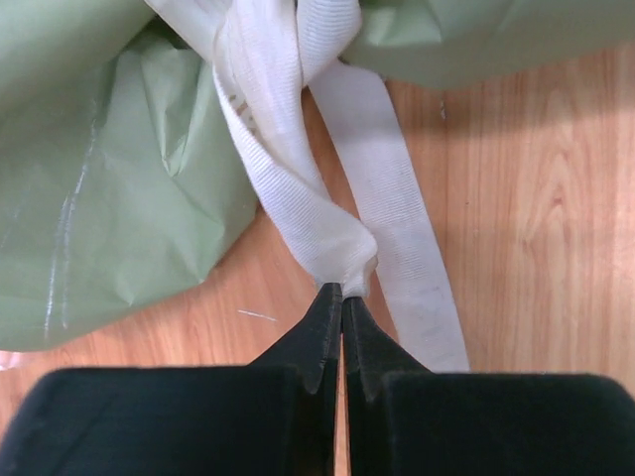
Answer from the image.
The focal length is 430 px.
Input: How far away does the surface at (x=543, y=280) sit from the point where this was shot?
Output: 5.6 inches
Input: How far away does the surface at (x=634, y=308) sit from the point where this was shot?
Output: 5.1 inches
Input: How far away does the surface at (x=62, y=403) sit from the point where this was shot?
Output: 1.3 inches
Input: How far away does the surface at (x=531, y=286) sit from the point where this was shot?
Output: 5.7 inches
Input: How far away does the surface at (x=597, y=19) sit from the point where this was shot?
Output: 3.0 inches
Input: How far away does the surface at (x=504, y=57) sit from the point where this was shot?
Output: 3.5 inches
